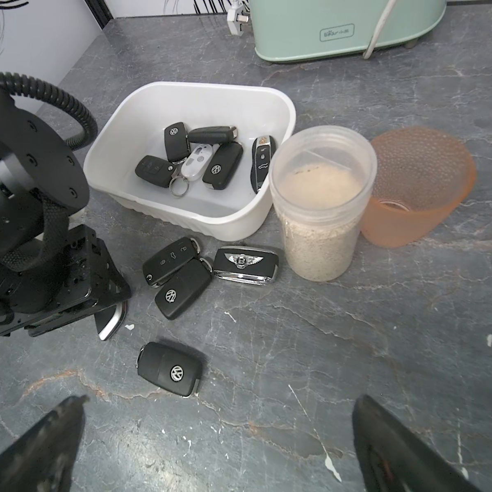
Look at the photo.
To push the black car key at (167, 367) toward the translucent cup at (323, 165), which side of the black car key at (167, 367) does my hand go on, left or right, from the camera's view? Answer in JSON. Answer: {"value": "left"}
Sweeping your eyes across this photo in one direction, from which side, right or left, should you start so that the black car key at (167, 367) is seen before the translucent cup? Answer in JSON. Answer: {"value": "left"}
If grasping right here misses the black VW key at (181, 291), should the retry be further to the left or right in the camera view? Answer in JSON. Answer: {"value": "left"}
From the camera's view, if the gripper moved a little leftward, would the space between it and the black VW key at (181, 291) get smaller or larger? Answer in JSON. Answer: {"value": "smaller"}
